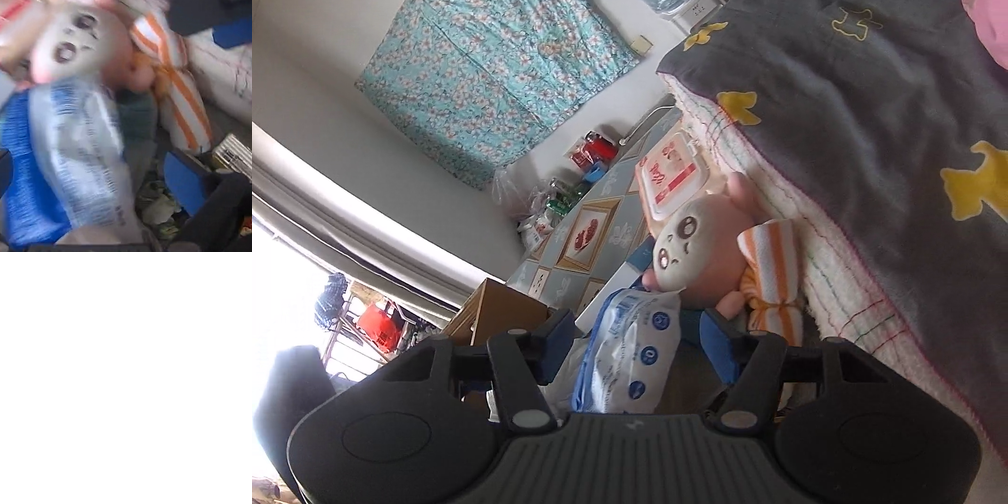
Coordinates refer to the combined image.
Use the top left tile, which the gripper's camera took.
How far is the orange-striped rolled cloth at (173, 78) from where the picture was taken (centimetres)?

26.0 cm.

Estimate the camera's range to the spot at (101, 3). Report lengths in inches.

11.8 in.

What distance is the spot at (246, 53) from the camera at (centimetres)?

25.7 cm.

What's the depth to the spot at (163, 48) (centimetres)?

25.9 cm.

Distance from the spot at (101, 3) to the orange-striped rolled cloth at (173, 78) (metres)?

0.107 m.

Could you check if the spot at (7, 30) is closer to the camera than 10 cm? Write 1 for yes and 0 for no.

0

